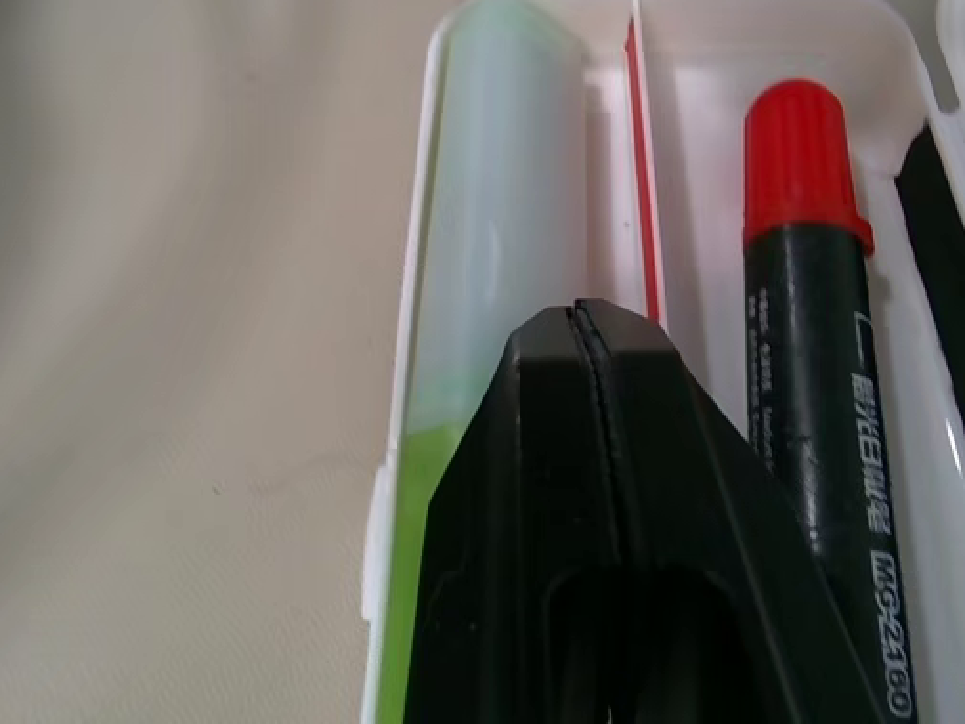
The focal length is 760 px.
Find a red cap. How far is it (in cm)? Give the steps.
Location: (797, 161)
Endpoints: (745, 165), (848, 167)
Span in the image = sqrt((848 - 745)^2 + (167 - 165)^2) = 103 px
True span: about 1.6 cm
Depth = focal length * true span / span in the image = 760 * 1.6 / 103 = 11.8 cm
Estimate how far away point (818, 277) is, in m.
0.107
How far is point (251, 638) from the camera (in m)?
0.099
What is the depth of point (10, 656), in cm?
10.1
